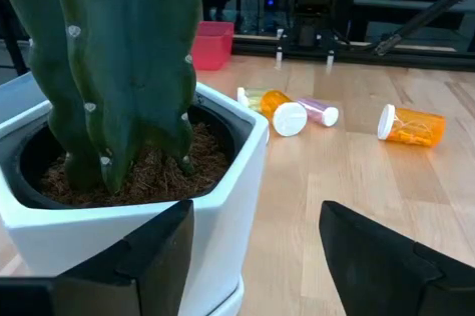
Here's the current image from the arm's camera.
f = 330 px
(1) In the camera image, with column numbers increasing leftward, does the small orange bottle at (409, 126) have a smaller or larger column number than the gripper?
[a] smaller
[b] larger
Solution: a
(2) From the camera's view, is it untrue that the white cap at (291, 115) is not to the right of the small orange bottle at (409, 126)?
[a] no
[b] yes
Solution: a
